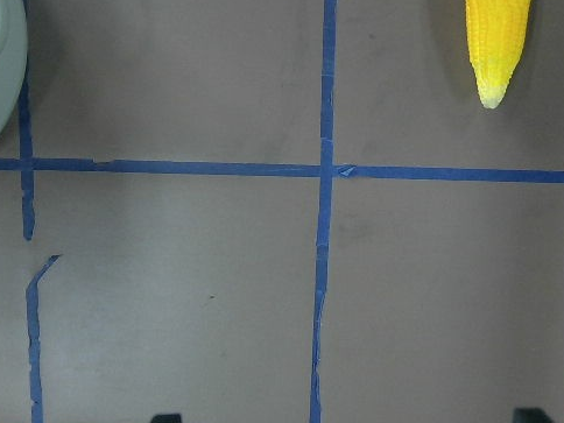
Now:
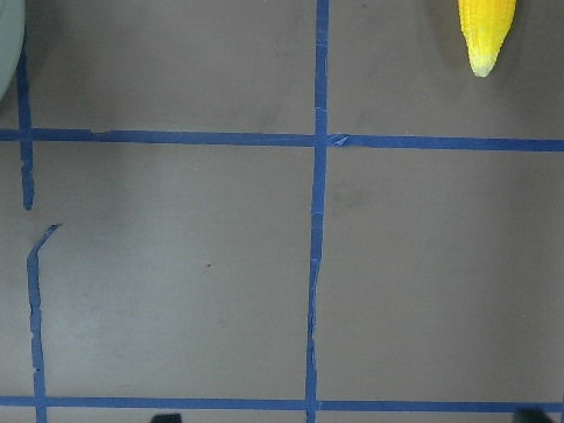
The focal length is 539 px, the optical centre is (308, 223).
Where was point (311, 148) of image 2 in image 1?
[317, 178]
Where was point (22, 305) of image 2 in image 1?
[21, 337]
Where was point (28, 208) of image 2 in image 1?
[28, 238]
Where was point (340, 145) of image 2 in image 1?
[347, 175]
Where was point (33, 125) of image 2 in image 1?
[34, 154]
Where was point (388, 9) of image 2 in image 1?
[395, 40]
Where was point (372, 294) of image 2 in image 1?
[378, 327]
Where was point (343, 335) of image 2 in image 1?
[348, 368]
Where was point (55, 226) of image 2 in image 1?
[55, 257]
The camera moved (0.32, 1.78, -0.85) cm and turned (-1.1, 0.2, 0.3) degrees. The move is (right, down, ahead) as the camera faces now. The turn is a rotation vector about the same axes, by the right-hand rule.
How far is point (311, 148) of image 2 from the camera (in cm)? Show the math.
Same point in image 1: (317, 178)
Lens distortion: small
Corrected for the turn = (317, 178) rotated by (1.1, -0.2, -0.3) degrees = (315, 168)
Parallax in y = 168 - 148 = 20 px
Pixels from centre = 168 - 223 = -55 px
Depth = (focal length * move down - pixels from centre * move ahead) / parallax = (539 * 1.78 - (-55) * (-0.85)) / 20 = (959.42 - 46.75) / 20 = 912.67 / 20 = 45.6 cm
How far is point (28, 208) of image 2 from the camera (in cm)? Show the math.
Same point in image 1: (28, 238)
Lens distortion: small
Corrected for the turn = (28, 238) rotated by (1.1, -0.2, -0.3) degrees = (26, 229)
Parallax in y = 229 - 208 = 21 px
Pixels from centre = 229 - 223 = 6 px
Depth = (focal length * move down - pixels from centre * move ahead) / parallax = (539 * 1.78 - 6 * (-0.85)) / 21 = (959.42 - (-5.1)) / 21 = 964.52 / 21 = 45.9 cm
